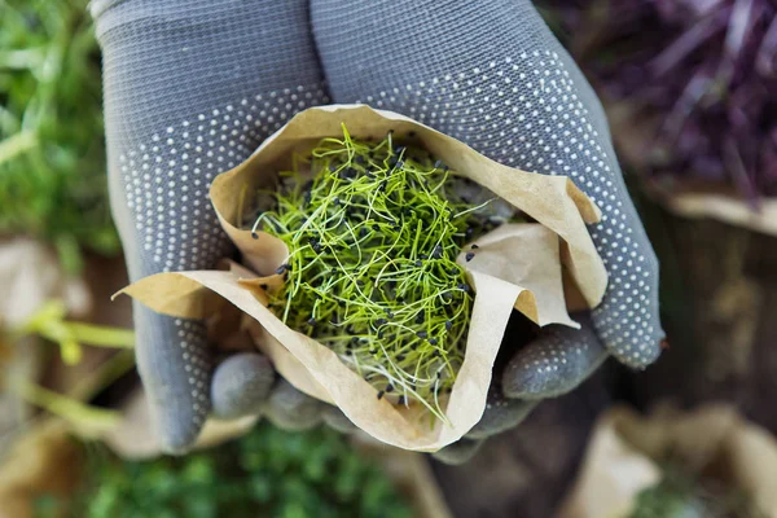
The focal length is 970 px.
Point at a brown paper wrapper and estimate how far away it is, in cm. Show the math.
Location: (492, 272)
Edges: (123, 292), (605, 272)
Apparent size = sqrt((605 - 123)^2 + (292 - 272)^2) = 482 px
Real size ≈ 16.0 cm
Distance = focal length * real size / apparent size = 970 * 16.0 / 482 = 32.2 cm
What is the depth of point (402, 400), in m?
0.332
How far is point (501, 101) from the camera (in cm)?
33.1
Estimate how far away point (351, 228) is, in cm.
31.7
